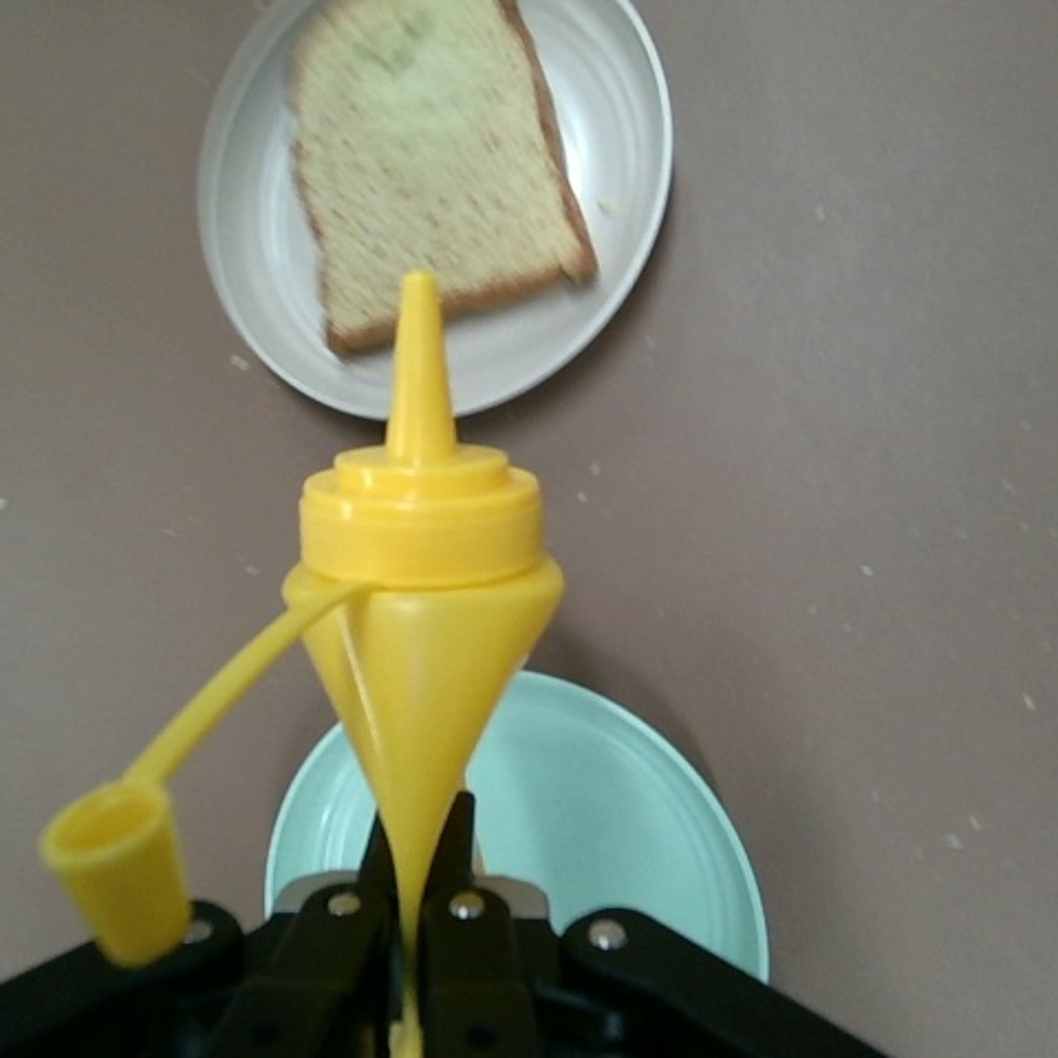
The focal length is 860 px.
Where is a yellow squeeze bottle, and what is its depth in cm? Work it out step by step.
Location: (422, 516)
Edge pixels: (310, 652), (559, 569)
Apparent span = √((559 - 310)² + (652 - 569)²) = 262 px
Real span ≈ 4.1 cm
Depth = focal length × real span / apparent span = 860 × 4.1 / 262 = 13.5 cm
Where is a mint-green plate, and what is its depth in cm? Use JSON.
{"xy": [594, 810], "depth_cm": 33.0}
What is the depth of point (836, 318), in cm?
31.5
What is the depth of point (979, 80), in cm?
30.3
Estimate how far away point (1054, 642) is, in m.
0.29
